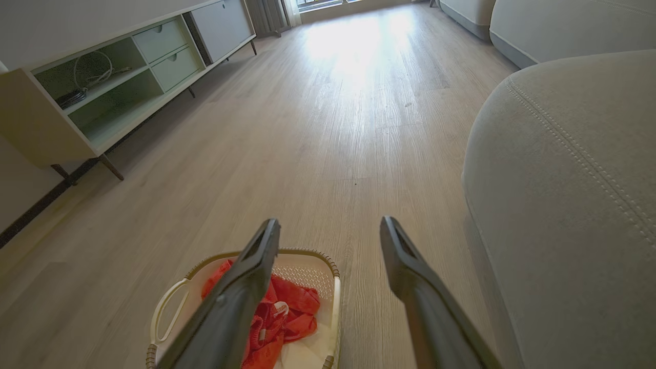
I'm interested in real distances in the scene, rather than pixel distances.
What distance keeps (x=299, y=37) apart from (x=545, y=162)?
297.1 centimetres

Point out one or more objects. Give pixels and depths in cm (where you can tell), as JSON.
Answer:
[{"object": "basket", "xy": [336, 307]}, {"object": "seat", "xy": [564, 205], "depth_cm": 25.0}, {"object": "low cabinet", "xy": [102, 87], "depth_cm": 111.3}, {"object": "clothing", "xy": [292, 302], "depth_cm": 49.3}]

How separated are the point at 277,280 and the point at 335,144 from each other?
0.616m

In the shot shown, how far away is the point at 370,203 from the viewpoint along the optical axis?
72.2 cm

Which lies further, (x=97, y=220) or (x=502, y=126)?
(x=97, y=220)

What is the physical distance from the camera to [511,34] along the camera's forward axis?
1.075 metres

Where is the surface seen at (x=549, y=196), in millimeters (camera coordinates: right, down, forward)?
(240, 13, 269)

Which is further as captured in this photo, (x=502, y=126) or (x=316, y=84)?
(x=316, y=84)

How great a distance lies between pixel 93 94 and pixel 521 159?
1501 millimetres

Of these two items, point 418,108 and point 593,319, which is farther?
point 418,108

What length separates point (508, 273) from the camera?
13.80 inches

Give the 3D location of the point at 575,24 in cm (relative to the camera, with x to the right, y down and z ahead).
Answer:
(73.3, -47.4, 70.9)

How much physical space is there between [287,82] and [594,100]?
1.627 meters

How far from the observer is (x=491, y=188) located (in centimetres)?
39.4

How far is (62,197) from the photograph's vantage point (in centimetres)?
119.0

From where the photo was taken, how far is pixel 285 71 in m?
1.872

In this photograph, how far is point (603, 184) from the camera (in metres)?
0.216

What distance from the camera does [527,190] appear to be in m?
0.305
